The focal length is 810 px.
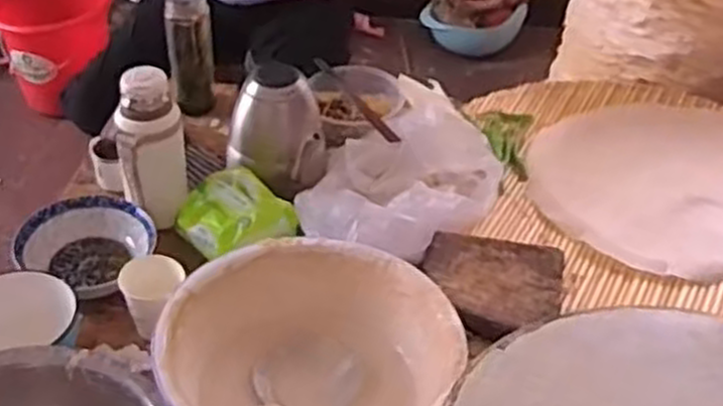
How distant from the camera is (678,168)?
1085 millimetres

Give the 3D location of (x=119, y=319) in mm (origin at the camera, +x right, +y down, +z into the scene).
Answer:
(-272, 130, 879)

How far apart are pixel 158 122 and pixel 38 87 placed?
110.6cm

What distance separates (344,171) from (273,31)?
1.900ft

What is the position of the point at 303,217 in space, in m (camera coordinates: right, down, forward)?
(-0.070, 0.017, 0.947)

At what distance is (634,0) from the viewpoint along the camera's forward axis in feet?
3.986

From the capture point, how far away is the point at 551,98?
121.0 cm

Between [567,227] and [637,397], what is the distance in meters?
0.369

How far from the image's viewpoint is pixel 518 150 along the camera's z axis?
1115 millimetres

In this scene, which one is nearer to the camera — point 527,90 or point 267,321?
point 267,321

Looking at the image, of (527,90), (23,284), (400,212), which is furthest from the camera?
(527,90)

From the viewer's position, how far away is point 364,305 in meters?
0.833

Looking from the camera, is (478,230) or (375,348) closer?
(375,348)

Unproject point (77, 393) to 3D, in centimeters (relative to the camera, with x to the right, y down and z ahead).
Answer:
(-26.5, 17.7, 71.4)

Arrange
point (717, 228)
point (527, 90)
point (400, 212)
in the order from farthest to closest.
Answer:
point (527, 90), point (717, 228), point (400, 212)

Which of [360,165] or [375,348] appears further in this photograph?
[360,165]

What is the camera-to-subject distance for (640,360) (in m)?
0.690

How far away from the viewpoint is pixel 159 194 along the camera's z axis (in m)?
0.945

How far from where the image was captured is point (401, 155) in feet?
3.313

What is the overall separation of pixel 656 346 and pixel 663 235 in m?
0.317

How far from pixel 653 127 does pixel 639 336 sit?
1.639 feet

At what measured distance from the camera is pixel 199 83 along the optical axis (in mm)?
1169
